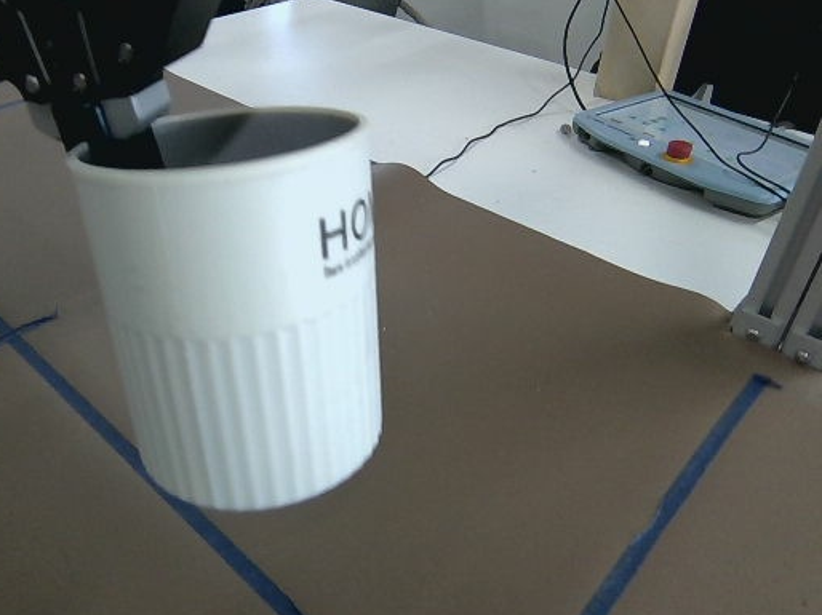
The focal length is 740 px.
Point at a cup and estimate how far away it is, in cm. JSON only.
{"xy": [234, 251], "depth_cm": 18.7}
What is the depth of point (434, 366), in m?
0.513
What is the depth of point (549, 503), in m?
0.418
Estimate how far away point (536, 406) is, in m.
0.481
